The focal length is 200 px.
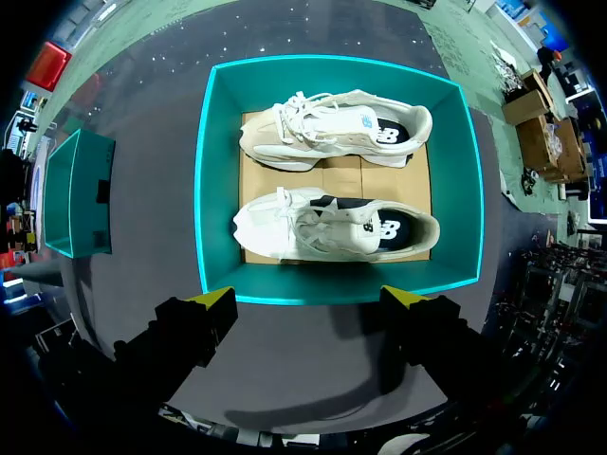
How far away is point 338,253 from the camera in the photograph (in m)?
0.249

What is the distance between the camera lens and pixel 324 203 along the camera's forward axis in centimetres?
26.2

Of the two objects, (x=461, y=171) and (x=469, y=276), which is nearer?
(x=469, y=276)

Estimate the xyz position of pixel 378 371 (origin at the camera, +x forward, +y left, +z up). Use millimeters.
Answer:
(347, -166, -359)

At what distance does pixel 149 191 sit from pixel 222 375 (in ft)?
1.512

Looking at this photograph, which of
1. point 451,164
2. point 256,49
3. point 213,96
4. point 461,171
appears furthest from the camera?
point 256,49

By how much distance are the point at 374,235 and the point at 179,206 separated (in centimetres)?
34.7

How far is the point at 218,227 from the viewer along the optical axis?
0.244 metres

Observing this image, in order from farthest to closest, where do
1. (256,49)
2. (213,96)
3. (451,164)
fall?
(256,49) → (451,164) → (213,96)

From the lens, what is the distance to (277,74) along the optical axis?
225mm

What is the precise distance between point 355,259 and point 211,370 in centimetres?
44.4

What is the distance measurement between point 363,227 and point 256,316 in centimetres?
26.0

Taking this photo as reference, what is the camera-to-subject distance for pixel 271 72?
0.720 feet

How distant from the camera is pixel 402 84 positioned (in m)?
0.231

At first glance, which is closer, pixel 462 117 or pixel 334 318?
pixel 462 117

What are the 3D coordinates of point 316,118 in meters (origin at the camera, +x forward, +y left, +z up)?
(0.257, -0.012, 0.139)

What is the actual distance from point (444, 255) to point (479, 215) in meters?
0.110

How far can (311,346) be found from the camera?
1.127ft

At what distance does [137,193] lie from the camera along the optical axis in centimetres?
33.1

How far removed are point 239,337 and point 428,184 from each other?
1.585 ft

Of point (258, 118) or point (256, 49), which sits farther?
point (256, 49)

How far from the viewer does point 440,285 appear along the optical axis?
0.663ft

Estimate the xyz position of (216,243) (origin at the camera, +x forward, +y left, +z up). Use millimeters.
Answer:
(234, 114, -32)
